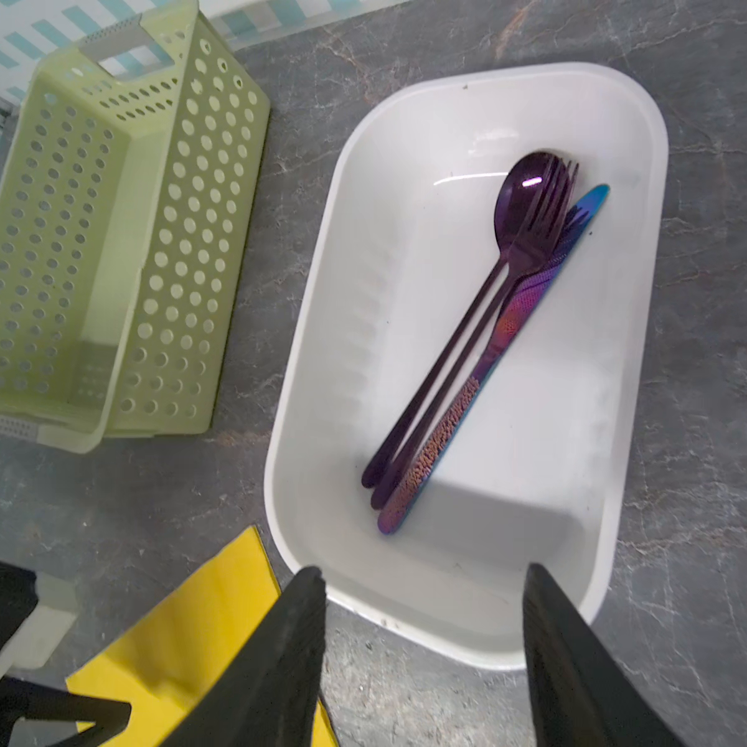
Q: Scanning the gripper right-to-left across the camera view, does it line up with the spoon near (522, 182) before or after crossing where it is now?
A: Before.
Q: Should a planner that only sees the right half of the picture be able to grasp the knife near (526, 297)?
A: Yes.
Q: A curtain is lowered over the photo from its top edge. Which of the knife near (526, 297) or the spoon near (522, 182) gets covered first?
A: The spoon.
Q: If this photo were cut into a left photo and a right photo, which one, left or right, would the spoon near (522, 182) mostly fit into?
A: Right.
Q: Suppose a grasp at the current spot misses the knife near (526, 297). Seen from the camera, which side of the empty grasp is the knife near (526, 297) on, right or left?
A: Right.
